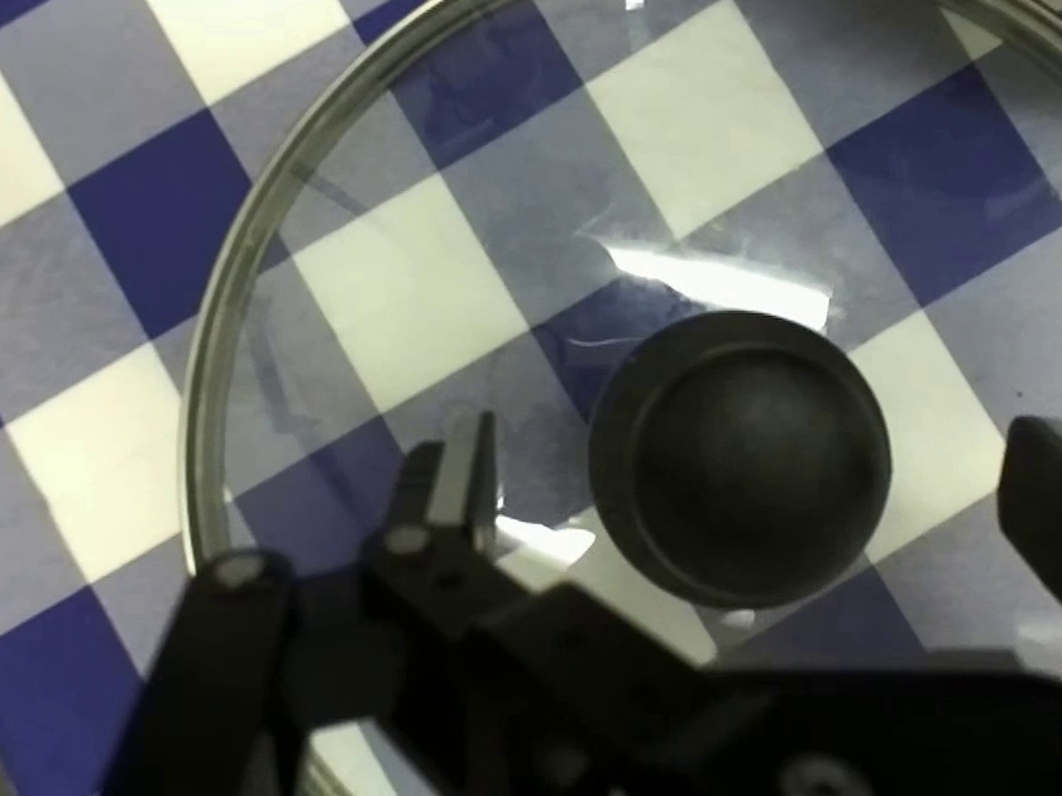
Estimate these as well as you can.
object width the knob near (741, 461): 57 millimeters
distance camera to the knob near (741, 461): 164 millimeters
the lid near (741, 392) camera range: 165 millimeters
